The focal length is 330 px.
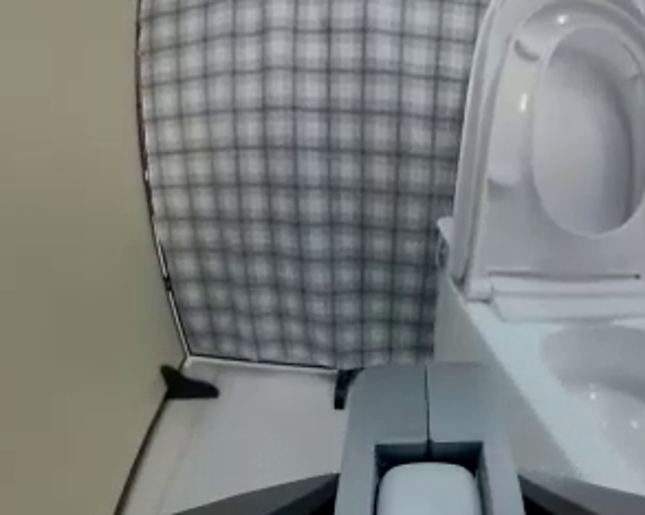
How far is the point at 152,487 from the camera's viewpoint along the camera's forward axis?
611 mm

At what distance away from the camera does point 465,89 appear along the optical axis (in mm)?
593

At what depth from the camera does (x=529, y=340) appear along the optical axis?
1.111 ft

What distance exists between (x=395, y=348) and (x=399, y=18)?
75.5 centimetres

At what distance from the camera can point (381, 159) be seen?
67.7cm

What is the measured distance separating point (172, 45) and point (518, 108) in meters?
0.735

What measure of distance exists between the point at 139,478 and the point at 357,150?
85.4 centimetres

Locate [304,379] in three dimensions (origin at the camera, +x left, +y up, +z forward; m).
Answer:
(0.057, -0.336, 0.892)

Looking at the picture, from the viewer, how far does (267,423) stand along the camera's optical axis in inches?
29.93

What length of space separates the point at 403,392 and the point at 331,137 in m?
0.670

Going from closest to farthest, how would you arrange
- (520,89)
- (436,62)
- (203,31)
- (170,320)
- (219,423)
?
(520,89) → (436,62) → (203,31) → (219,423) → (170,320)

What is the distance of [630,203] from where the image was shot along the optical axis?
38.5 centimetres

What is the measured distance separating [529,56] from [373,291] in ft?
1.888

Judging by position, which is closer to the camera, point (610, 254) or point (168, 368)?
point (610, 254)

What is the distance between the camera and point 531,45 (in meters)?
0.343

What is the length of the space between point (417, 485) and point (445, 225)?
1.741 feet

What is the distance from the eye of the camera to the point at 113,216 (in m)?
0.704

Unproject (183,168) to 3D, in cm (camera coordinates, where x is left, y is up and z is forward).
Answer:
(33.2, 21.2, 79.4)

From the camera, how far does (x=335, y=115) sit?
2.205ft

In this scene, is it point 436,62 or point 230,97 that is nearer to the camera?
point 436,62

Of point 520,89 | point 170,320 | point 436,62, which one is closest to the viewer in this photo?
point 520,89

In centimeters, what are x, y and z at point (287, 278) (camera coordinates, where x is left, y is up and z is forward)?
(8.5, -5.0, 81.0)

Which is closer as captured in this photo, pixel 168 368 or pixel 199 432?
pixel 199 432
